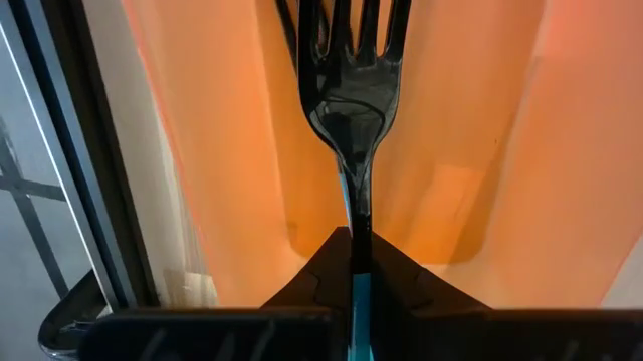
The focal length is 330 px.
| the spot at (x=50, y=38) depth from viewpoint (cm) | 12.7 |
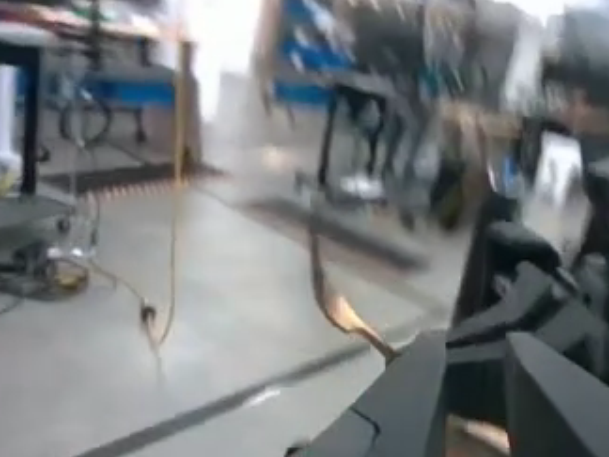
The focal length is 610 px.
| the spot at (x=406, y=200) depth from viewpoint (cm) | 491.4 |
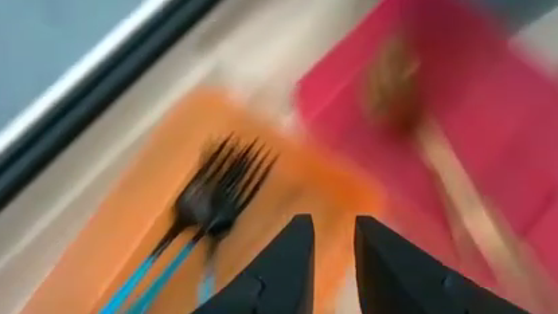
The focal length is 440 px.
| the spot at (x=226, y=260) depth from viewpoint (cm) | 28.4 |
